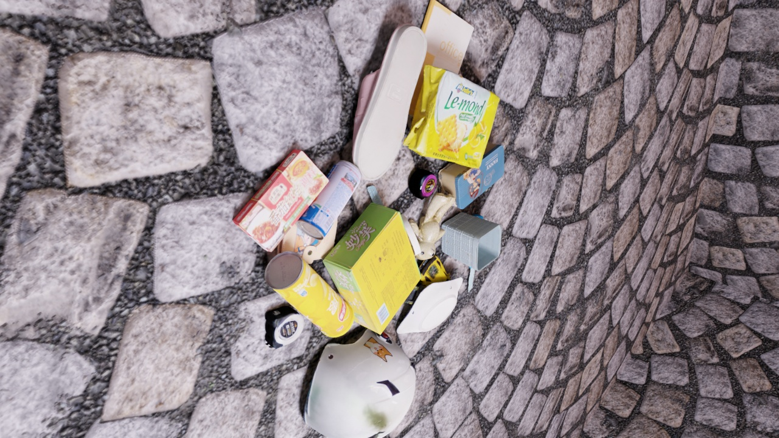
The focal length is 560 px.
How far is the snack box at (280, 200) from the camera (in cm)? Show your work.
Edges: (314, 163), (251, 238)
True size across the view ≈ 15.4 cm
Apparent size = sqrt((314 - 251)^2 + (238 - 163)^2) = 98 px
Distance from the camera = focal length * true size / apparent size = 560 * 15.4 / 98 = 88.0 cm
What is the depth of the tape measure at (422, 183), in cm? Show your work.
Edges: (421, 168), (421, 199)
True size across the view ≈ 6.2 cm
Apparent size = 199 - 168 = 31 px
Distance from the camera = focal length * true size / apparent size = 560 * 6.2 / 31 = 112.0 cm
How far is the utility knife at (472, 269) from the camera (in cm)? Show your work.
Edges: (477, 214), (472, 288)
True size across the view ≈ 18.7 cm
Apparent size = sqrt((477 - 472)^2 + (288 - 214)^2) = 74 px
Distance from the camera = focal length * true size / apparent size = 560 * 18.7 / 74 = 141.5 cm
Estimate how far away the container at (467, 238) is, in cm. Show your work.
Edges: (441, 241), (500, 241)
True size across the view ≈ 13.5 cm
Apparent size = 500 - 441 = 59 px
Distance from the camera = focal length * true size / apparent size = 560 * 13.5 / 59 = 128.1 cm
